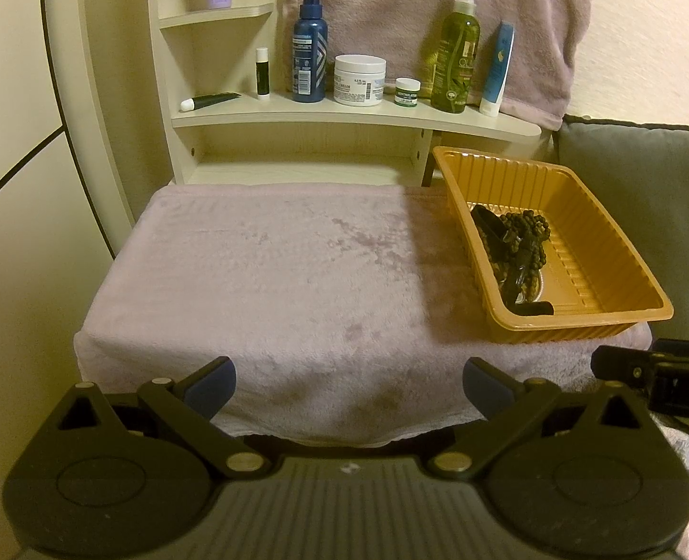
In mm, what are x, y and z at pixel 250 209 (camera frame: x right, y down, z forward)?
(-107, -80, 392)

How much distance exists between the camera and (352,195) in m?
0.420

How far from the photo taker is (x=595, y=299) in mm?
326

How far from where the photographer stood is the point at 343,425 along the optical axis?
0.997 ft

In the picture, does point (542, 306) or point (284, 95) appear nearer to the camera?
point (542, 306)

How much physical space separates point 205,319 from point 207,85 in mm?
343

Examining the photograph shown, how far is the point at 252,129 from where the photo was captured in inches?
18.84

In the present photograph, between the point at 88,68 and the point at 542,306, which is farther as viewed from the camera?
the point at 88,68

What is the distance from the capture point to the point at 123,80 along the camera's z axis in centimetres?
39.4

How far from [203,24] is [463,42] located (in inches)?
13.15

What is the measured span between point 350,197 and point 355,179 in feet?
0.182

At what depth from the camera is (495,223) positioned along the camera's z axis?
1.179 feet

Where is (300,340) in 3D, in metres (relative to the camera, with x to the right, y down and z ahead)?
(-0.035, 0.047, 0.277)

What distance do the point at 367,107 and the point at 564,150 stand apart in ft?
1.022

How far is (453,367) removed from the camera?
27.7 centimetres

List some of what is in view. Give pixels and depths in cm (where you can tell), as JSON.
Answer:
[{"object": "pale pink towel", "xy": [282, 277], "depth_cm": 32.2}, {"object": "orange plastic tray", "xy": [611, 258], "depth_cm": 31.4}, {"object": "dark bead necklace", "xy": [525, 230]}]

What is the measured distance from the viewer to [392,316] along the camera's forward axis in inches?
11.74
